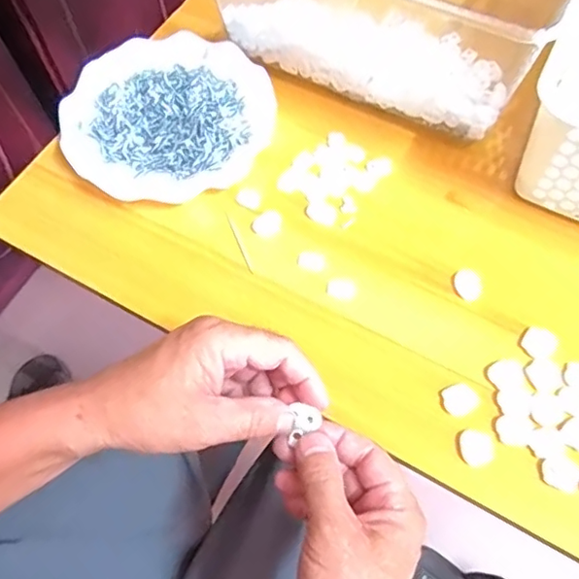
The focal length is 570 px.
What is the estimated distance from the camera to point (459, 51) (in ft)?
1.80

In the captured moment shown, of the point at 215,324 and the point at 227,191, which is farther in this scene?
the point at 227,191

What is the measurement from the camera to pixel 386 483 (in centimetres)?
33.2

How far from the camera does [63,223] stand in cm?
47.7

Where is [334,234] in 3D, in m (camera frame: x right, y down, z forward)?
(0.037, -0.045, 0.466)

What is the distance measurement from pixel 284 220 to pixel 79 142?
0.19 m

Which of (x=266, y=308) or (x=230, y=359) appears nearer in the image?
(x=230, y=359)

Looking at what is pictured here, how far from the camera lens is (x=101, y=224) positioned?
18.74 inches

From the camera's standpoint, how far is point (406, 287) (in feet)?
1.46

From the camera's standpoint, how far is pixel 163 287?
0.45 m

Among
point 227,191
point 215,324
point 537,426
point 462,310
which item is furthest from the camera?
point 227,191

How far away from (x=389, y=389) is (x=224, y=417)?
14.3cm

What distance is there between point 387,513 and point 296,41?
0.40 metres

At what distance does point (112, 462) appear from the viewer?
0.48 m

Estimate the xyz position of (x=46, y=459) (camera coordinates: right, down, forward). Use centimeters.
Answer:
(-13.4, 9.4, 31.6)

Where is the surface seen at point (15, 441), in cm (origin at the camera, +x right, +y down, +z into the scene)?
(-14.7, 8.1, 30.6)

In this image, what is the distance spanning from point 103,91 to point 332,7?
0.746ft

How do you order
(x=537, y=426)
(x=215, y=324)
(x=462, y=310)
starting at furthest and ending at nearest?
(x=462, y=310) > (x=537, y=426) > (x=215, y=324)

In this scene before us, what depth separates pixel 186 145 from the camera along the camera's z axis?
0.49 m

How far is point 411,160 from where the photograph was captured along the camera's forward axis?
50.0 centimetres

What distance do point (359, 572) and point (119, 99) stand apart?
43.2 centimetres

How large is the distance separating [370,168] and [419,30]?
0.16 metres
